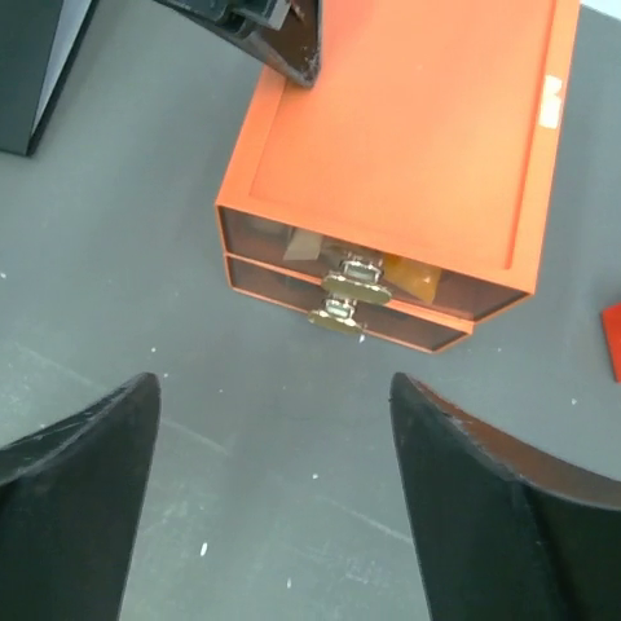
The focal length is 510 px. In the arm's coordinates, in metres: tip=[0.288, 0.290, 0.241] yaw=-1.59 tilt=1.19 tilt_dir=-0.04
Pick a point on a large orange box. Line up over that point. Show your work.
Large orange box: pixel (414, 158)
Where the gripper would land: (261, 441)
Error right in the picture: about 0.074 m
Error up in the picture: about 0.132 m
Picture right, in the arm's axes = (cos(yaw), sin(yaw)) = (cos(-1.59), sin(-1.59)) = (-0.019, -1.000)
Picture up, in the arm's axes = (-sin(yaw), cos(yaw)) = (1.000, -0.019)
Move = error right * picture right + error up * picture up = 0.074 * (-0.019, -1.000) + 0.132 * (1.000, -0.019) = (0.131, -0.077) m
Goal = tip + move = (0.288, 0.290) + (0.131, -0.077) = (0.419, 0.213) m
Distance to move = sqrt(0.131^2 + (-0.077)^2) = 0.152 m
Lined up before moving (within 0.02 m)? 0.152 >= 0.02, so no
